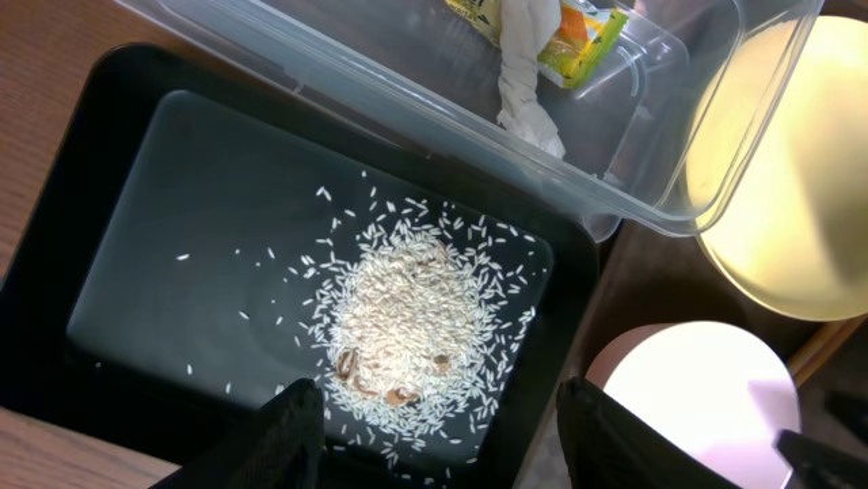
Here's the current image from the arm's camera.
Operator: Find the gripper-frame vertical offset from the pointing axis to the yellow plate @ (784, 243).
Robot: 5.2 cm down
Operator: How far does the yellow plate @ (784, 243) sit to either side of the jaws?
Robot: 22.7 cm to the right
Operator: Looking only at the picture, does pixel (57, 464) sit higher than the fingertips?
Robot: No
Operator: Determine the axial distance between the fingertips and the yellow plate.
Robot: Around 18.7 cm
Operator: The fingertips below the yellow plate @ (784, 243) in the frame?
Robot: Yes
